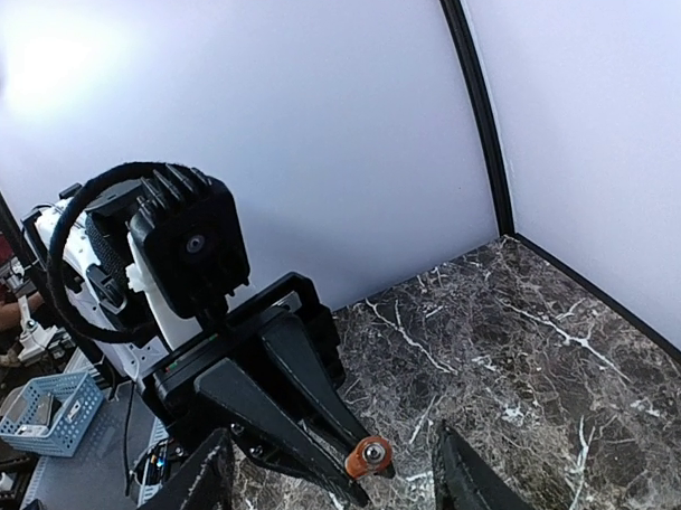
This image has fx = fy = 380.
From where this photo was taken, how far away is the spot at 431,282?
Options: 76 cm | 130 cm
76 cm
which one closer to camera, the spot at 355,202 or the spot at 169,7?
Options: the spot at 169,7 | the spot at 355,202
the spot at 169,7
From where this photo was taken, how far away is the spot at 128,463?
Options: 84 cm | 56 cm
56 cm
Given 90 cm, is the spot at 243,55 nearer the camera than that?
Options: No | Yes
Yes
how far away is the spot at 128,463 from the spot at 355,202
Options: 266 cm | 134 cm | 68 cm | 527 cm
68 cm
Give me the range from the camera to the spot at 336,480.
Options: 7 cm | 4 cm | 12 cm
12 cm
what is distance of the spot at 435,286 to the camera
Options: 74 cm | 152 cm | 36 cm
74 cm
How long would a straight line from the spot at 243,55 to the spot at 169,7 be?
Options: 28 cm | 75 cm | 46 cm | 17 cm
17 cm
